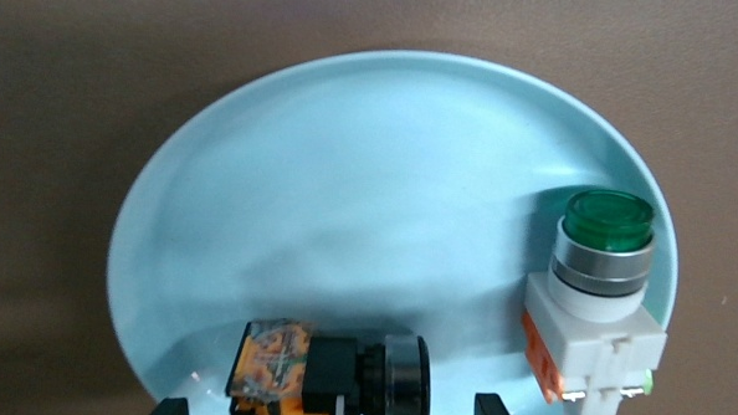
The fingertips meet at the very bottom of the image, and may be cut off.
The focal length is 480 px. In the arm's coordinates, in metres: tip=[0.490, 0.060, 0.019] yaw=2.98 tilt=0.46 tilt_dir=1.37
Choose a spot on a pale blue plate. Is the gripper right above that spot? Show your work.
Pale blue plate: at (384, 188)
Going straight down, the gripper lands at: (335, 406)
Gap right in the picture ≈ 0.017 m
Gap up in the picture ≈ 0.069 m
Picture right, in the arm's axes = (cos(yaw), sin(yaw)) = (cos(2.98), sin(2.98)) = (-0.987, 0.161)
Picture up, in the arm's axes = (-sin(yaw), cos(yaw)) = (-0.161, -0.987)
Move = gap right × picture right + gap up × picture up = 0.017 × (-0.987, 0.161) + 0.069 × (-0.161, -0.987) = (-0.028, -0.065) m
New position = tip + move = (0.490, 0.060) + (-0.028, -0.065) = (0.462, -0.005) m
Length of the move = √((-0.028)² + (-0.065)²) = 0.071 m
Lined up (within 0.02 m)? 0.071 ≥ 0.02, so no
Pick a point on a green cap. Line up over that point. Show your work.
Green cap: at (605, 219)
Going straight down, the gripper lands at: (335, 406)
Gap right in the picture ≈ 0.078 m
Gap up in the picture ≈ 0.068 m
Picture right, in the arm's axes = (cos(yaw), sin(yaw)) = (cos(2.98), sin(2.98)) = (-0.987, 0.161)
Picture up, in the arm's axes = (-sin(yaw), cos(yaw)) = (-0.161, -0.987)
Move = gap right × picture right + gap up × picture up = 0.078 × (-0.987, 0.161) + 0.068 × (-0.161, -0.987) = (-0.088, -0.055) m
New position = tip + move = (0.490, 0.060) + (-0.088, -0.055) = (0.402, 0.005) m
Length of the move = √((-0.088)² + (-0.055)²) = 0.104 m
Lined up before the move (within 0.02 m)? 0.104 ≥ 0.02, so no
